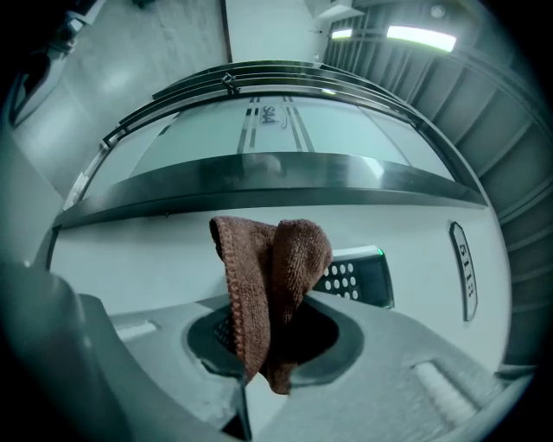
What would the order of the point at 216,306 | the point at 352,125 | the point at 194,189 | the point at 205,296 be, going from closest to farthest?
the point at 216,306 < the point at 205,296 < the point at 194,189 < the point at 352,125

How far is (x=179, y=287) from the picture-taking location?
5.34 inches

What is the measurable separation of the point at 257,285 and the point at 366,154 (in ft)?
1.56

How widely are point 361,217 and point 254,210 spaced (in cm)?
17.2

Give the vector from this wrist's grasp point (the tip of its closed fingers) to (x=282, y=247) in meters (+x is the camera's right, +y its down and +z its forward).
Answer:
(0.010, -0.036, -0.029)

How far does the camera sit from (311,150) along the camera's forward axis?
33.7 centimetres

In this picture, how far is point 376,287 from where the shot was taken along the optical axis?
113 mm

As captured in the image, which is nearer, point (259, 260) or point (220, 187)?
point (259, 260)

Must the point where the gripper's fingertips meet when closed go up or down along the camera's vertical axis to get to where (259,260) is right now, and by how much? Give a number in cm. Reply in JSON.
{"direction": "up", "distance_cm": 2.8}

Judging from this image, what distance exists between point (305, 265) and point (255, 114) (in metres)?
0.61

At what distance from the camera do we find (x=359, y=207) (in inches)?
7.96

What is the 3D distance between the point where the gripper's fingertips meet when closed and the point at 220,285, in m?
0.08

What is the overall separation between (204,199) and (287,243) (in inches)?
5.89

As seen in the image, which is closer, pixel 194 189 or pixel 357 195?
pixel 194 189

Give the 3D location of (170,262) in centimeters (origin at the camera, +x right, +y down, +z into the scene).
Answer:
(-15.0, 6.0, 14.8)

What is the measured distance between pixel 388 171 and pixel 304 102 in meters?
0.64

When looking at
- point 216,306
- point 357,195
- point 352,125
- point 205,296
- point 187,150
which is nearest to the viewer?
point 216,306

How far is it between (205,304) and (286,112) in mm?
653

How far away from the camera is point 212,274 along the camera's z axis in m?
0.15

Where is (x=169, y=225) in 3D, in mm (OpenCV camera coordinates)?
(-169, 10, 171)

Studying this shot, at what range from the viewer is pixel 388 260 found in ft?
0.53

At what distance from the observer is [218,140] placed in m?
0.37

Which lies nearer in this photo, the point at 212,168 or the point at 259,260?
the point at 259,260

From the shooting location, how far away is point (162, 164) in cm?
32.9

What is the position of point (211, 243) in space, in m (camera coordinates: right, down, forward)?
(-0.089, 0.033, 0.163)

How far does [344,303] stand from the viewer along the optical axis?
0.07 metres

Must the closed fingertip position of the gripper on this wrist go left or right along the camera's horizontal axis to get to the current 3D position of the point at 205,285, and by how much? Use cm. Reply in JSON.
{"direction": "left", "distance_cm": 8.3}
